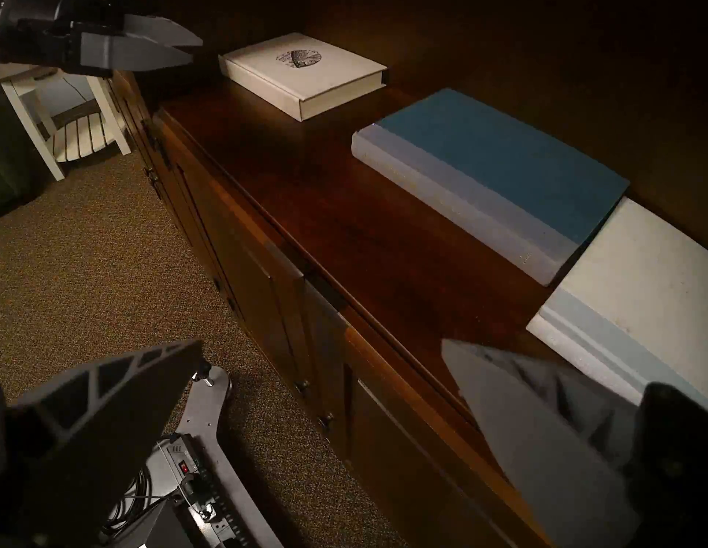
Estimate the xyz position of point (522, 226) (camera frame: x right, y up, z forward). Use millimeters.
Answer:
(139, 38, 292)

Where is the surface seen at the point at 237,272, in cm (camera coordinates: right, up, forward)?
(-18.9, 0.1, 57.0)

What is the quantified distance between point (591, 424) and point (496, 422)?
24 mm

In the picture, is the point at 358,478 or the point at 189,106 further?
the point at 358,478

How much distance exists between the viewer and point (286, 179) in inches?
14.87

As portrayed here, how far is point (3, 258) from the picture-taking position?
4.149 feet

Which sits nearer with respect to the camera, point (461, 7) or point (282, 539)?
point (461, 7)

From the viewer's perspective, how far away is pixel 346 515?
0.82m

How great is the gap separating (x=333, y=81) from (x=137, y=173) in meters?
1.57

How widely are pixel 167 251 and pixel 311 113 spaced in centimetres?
109.4

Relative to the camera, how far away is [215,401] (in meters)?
0.89

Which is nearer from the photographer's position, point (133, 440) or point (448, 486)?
point (133, 440)

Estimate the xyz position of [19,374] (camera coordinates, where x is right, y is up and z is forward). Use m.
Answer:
(-1.109, -0.355, 0.976)

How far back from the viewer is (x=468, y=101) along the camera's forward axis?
0.41m

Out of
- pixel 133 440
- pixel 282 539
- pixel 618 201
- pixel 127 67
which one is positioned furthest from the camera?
pixel 282 539

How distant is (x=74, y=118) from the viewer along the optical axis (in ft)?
5.97

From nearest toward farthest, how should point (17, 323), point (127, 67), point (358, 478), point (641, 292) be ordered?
1. point (127, 67)
2. point (641, 292)
3. point (358, 478)
4. point (17, 323)

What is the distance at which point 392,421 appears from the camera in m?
0.32

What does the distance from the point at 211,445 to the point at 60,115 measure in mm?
2426

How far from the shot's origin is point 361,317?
286 mm

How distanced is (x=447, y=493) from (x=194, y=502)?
2.104 feet

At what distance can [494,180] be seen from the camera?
1.072ft

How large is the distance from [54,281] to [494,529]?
1.60 meters
